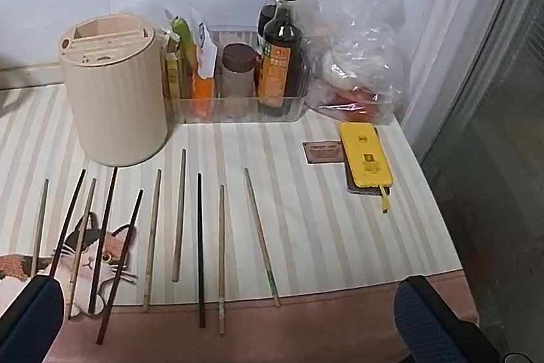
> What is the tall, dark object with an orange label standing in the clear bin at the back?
It is a dark bottle with an orange label.
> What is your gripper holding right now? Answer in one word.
Nothing
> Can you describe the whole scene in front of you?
You are looking at a table with a striped cover that has a cat picture on it, and several light and dark chopsticks are laid out across it. At the back are a cream container, a clear bin of bottles and packets, and a clear plastic bag. A yellow object lies on the right side, and your two dark gripper fingers show at the bottom corners.
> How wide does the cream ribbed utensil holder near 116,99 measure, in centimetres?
Roughly 13.5cm.
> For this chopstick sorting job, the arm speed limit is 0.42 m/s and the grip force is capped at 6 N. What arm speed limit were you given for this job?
0.42 m/s
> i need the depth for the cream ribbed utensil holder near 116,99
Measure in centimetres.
It's about 49.5cm away.
